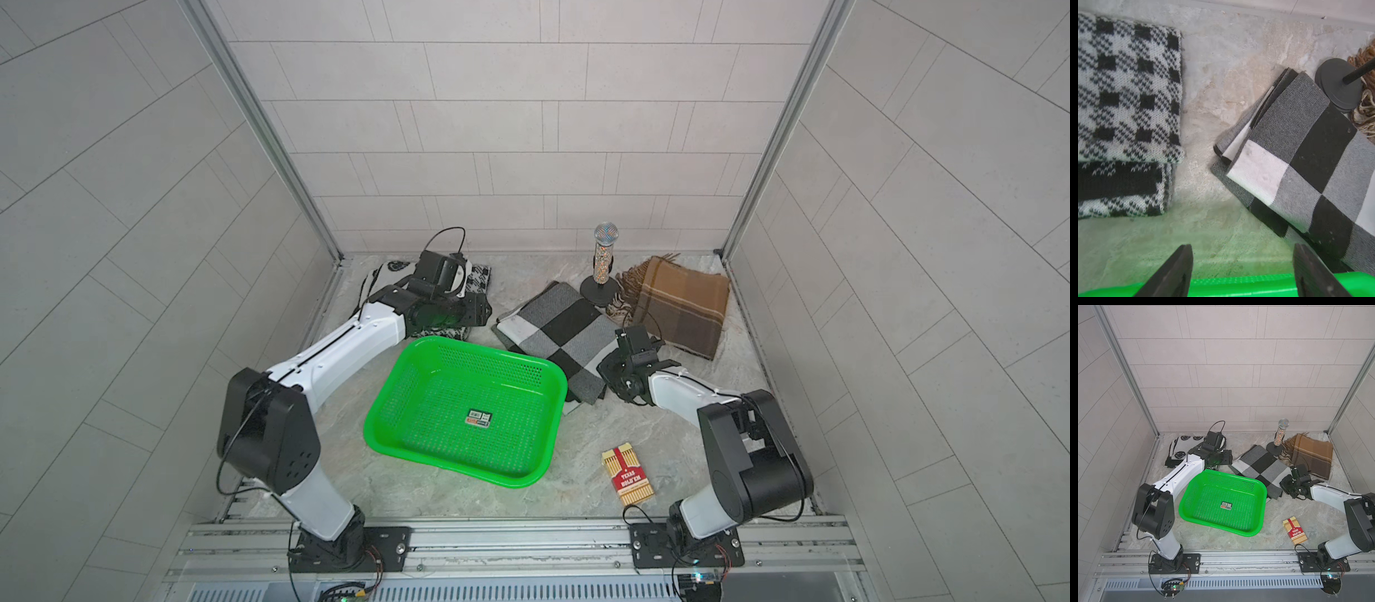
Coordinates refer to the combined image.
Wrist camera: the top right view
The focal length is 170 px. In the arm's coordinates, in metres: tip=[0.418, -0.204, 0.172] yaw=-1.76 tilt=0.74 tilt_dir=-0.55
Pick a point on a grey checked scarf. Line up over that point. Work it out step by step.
Grey checked scarf: pixel (1309, 159)
Spot straight below the gripper: (1214, 212)
Offset right in the image: about 0.151 m
Offset up in the image: about 0.075 m
Image right, in the arm's axes = (cos(yaw), sin(yaw)) = (cos(-1.76), sin(-1.76)) = (-0.188, -0.982)
Image up, in the arm's axes = (-sin(yaw), cos(yaw)) = (0.982, -0.188)
Move = offset right * image right + offset up * image up = 0.151 * (-0.188, -0.982) + 0.075 * (0.982, -0.188) = (0.045, -0.162) m
Goal = tip + move = (0.418, -0.204) + (0.045, -0.162) = (0.463, -0.366) m
Distance to move = sqrt(0.045^2 + (-0.162)^2) = 0.168 m
Lined up to begin with (within 0.02 m)? 0.168 >= 0.02, so no
